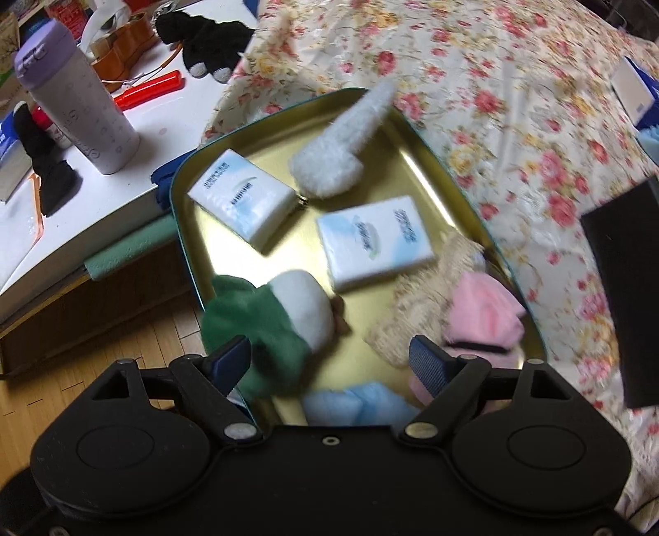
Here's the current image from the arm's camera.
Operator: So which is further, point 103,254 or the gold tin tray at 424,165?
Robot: Looks like point 103,254.
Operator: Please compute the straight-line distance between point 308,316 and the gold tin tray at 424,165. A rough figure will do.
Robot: About 15 cm.
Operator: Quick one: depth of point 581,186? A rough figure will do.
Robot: It's 17 cm away.
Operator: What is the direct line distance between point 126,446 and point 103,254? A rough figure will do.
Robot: That's roughly 32 cm.
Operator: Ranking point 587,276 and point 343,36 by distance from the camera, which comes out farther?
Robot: That would be point 343,36.
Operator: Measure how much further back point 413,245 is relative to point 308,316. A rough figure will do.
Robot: The gap is 3 cm.
